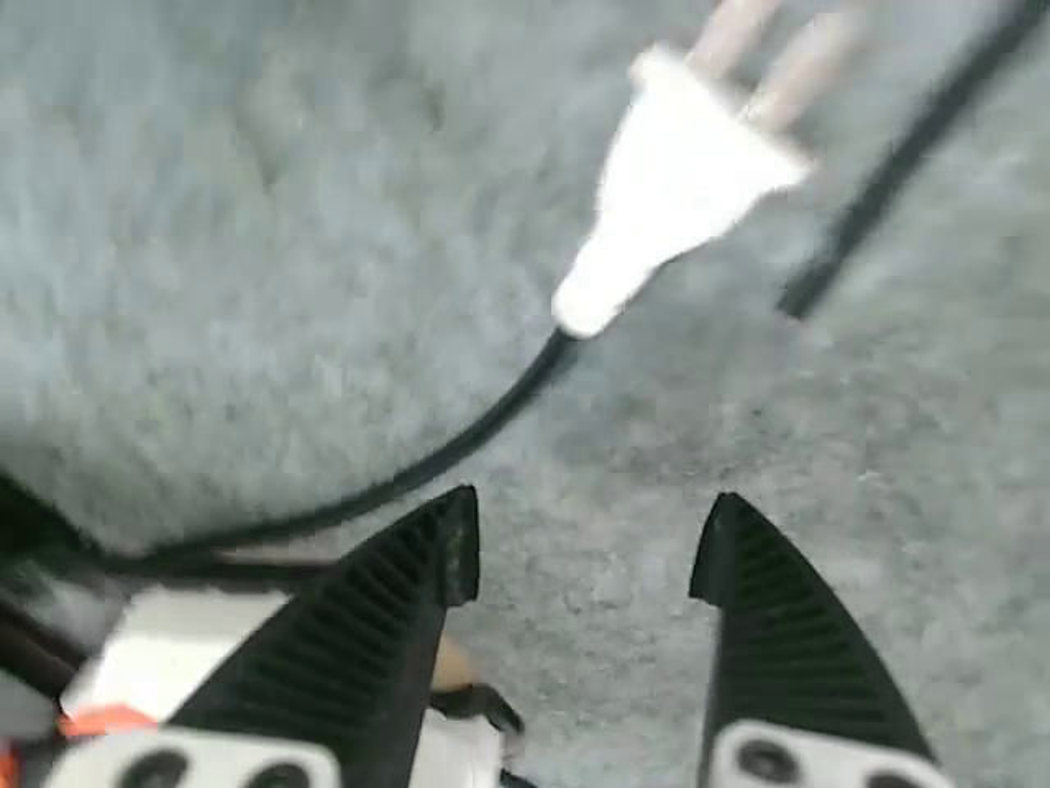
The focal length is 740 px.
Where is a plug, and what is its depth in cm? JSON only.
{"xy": [701, 148], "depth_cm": 10.9}
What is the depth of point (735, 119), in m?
0.107
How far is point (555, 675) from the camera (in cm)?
18.6
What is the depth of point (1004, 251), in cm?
11.5
